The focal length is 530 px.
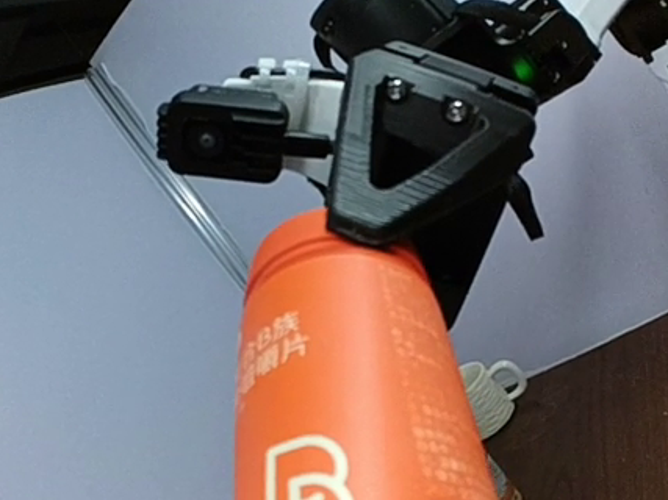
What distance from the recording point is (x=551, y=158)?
27.48 inches

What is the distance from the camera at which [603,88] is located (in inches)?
24.72

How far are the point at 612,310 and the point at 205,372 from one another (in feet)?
2.186

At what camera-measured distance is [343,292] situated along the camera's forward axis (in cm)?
10.7

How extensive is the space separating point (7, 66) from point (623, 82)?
299.4 centimetres

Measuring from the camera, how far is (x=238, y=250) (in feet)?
3.314

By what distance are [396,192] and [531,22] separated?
0.201 meters

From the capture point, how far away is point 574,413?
0.616m

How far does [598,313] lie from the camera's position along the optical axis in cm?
75.2

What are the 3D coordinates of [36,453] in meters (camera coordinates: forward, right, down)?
(0.579, -0.394, 0.255)

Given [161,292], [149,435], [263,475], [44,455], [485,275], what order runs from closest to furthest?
1. [263,475]
2. [44,455]
3. [149,435]
4. [485,275]
5. [161,292]

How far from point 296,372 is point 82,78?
1.091 meters

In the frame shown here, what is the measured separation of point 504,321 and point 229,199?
54.2 centimetres

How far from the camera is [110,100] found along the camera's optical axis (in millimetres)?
973

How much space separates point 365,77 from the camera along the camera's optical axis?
0.166m

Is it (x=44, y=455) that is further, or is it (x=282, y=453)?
(x=44, y=455)

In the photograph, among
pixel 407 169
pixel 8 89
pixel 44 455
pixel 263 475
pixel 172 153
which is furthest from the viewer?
pixel 8 89

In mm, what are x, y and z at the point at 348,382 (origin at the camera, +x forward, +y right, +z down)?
(87, 2, 22)

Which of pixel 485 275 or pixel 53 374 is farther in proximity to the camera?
pixel 485 275

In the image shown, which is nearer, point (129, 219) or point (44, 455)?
point (44, 455)

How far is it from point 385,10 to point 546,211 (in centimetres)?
56.8

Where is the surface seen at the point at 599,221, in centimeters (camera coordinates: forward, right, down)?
(70.1, 38.6, -4.8)

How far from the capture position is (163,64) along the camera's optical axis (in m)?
0.910
